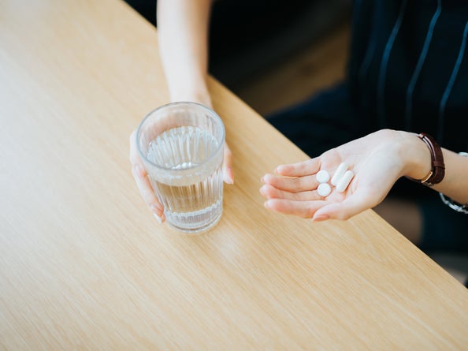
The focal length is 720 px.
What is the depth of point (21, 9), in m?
0.781
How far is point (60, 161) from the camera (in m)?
0.677
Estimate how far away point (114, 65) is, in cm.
73.7
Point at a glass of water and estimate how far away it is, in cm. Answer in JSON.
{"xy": [185, 162], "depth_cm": 66.9}
